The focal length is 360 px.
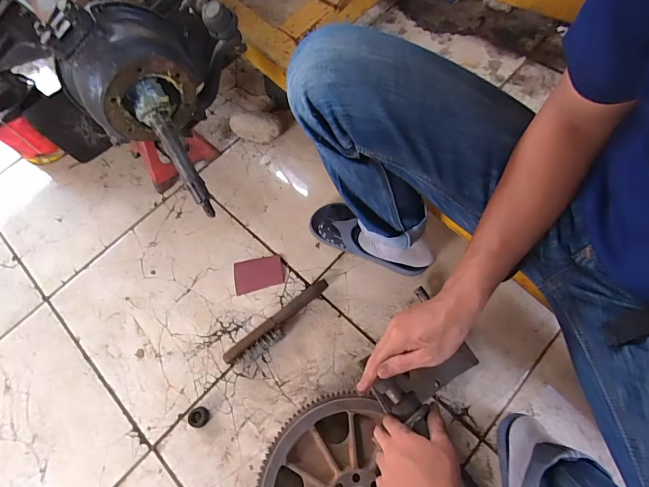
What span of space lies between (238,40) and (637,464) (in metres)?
0.717

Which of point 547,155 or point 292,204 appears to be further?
point 292,204

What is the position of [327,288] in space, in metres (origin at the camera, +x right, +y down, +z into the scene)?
(0.006, 0.090, 0.727)

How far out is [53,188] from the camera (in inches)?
34.56

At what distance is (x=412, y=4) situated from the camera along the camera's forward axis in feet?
3.473

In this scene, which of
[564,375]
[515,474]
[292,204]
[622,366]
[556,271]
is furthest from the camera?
[292,204]

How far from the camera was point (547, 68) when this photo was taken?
34.55 inches

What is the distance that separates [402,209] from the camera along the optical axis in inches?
20.90

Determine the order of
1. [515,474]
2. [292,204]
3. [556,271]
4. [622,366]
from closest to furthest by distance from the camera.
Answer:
[622,366], [556,271], [515,474], [292,204]

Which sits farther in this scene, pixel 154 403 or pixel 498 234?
pixel 154 403

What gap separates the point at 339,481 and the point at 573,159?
0.541 meters

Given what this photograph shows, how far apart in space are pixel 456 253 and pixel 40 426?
85.4 cm

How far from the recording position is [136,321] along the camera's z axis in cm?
73.9

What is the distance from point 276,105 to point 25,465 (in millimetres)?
921

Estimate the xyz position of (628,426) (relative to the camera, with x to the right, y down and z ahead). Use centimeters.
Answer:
(26.6, 16.0, 31.5)

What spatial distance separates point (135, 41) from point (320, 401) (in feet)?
1.999

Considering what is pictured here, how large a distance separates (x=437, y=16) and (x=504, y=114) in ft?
2.509

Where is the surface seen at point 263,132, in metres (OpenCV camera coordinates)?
(-0.146, -0.267, 0.865)

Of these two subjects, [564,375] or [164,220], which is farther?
[164,220]

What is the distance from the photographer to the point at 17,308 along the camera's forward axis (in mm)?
765

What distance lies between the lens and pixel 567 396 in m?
0.608

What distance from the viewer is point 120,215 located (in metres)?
0.838

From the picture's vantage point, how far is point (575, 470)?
1.362 ft
